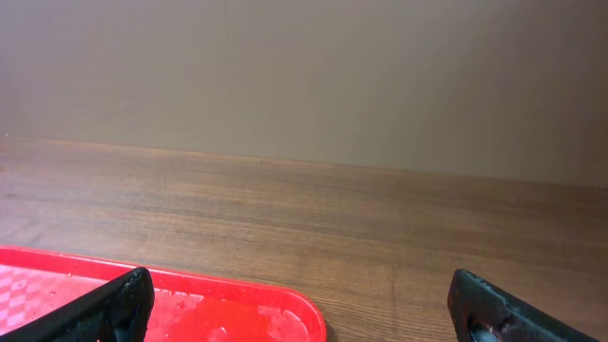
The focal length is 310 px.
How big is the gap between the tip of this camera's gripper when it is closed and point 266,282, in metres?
0.259

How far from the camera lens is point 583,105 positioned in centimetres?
52.5

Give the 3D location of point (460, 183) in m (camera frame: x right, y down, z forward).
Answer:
(0.295, 0.026, 0.568)

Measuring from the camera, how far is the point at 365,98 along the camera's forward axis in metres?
0.567

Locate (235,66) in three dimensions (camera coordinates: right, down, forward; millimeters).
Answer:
(-123, -192, 572)

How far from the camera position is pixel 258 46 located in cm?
55.2

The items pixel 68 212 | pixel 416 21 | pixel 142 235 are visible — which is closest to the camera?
pixel 142 235

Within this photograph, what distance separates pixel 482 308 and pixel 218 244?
1.152ft

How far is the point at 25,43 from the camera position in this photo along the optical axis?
1.980ft

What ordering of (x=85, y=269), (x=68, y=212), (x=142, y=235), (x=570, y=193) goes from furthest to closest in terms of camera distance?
1. (x=570, y=193)
2. (x=68, y=212)
3. (x=142, y=235)
4. (x=85, y=269)

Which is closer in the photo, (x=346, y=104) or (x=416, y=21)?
(x=416, y=21)

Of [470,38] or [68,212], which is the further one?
[470,38]

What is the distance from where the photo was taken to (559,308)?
0.320m

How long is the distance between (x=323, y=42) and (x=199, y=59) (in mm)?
234

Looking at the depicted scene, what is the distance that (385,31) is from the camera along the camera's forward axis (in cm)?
51.7

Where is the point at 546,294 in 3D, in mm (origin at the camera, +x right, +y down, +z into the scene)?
(271, 137, 337)

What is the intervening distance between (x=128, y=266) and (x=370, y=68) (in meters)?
0.469

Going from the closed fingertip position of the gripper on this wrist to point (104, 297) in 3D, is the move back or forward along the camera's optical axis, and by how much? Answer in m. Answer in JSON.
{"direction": "back", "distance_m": 0.022}

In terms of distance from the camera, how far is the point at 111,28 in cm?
56.9

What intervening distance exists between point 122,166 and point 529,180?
777mm

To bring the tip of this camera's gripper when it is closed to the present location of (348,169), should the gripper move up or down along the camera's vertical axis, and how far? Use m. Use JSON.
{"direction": "up", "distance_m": 0.036}

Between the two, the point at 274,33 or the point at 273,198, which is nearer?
the point at 273,198

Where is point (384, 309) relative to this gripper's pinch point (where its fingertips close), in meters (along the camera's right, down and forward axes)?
(0.084, 0.106, 0.216)

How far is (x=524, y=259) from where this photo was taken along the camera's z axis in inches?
15.15

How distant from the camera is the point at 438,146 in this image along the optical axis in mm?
587

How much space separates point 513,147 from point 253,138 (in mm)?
497

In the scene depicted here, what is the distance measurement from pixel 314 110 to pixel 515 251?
38.5cm
